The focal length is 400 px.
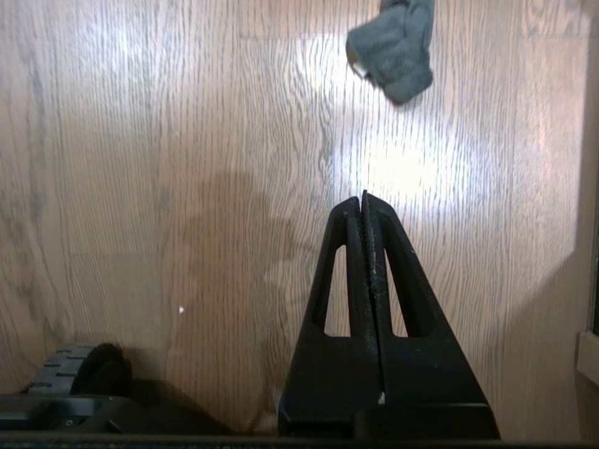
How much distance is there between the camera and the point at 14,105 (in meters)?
0.58

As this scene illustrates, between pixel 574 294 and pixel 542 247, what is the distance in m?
0.09

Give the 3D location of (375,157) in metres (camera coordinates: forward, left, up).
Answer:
(0.560, -0.107, 0.096)

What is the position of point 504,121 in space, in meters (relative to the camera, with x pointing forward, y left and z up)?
(0.546, -0.291, 0.146)

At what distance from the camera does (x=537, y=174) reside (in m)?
0.55

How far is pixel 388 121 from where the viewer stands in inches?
21.85

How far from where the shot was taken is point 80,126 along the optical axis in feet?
1.91

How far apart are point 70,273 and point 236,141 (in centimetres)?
30.9

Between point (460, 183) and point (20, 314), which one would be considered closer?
point (460, 183)

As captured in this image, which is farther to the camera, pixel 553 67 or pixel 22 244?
pixel 22 244

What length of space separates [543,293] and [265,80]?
0.51 metres

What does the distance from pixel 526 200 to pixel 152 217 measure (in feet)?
1.76

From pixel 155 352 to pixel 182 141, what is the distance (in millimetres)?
311

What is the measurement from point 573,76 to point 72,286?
2.560 ft

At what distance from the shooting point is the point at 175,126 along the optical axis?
573mm

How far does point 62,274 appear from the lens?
0.60 metres

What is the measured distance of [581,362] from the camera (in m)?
0.56

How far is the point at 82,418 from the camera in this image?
16.74 inches

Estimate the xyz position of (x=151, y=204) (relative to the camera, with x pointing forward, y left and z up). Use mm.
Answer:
(586, 210, 30)

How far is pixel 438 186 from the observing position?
559 mm
